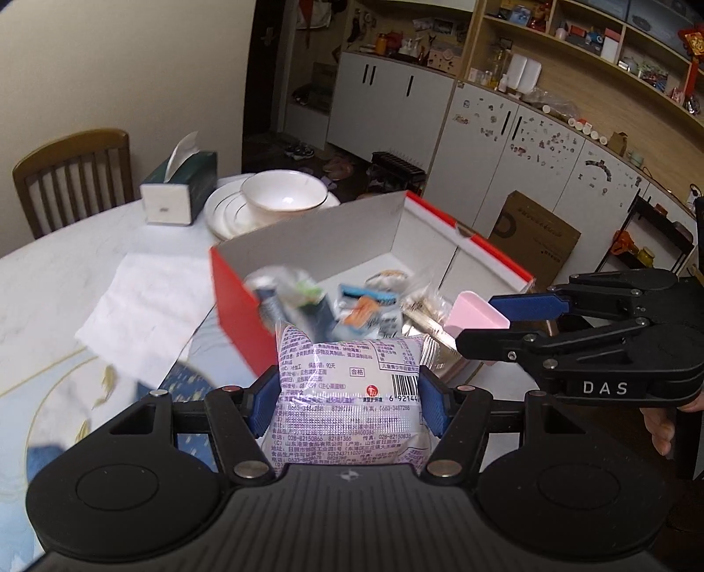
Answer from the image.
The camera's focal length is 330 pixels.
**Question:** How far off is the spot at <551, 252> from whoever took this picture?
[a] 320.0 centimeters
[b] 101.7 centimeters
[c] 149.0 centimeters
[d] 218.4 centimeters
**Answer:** c

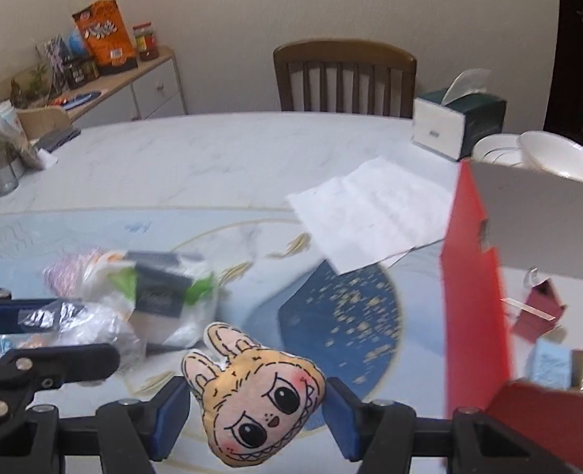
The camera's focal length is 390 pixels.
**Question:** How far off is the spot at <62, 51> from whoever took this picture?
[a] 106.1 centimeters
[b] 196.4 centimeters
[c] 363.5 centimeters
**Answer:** a

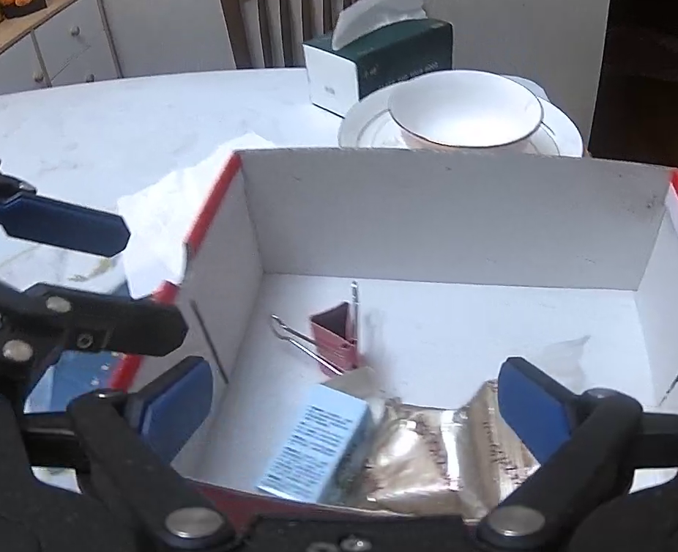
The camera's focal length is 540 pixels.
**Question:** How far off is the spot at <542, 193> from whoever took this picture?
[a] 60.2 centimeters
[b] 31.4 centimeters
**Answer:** b

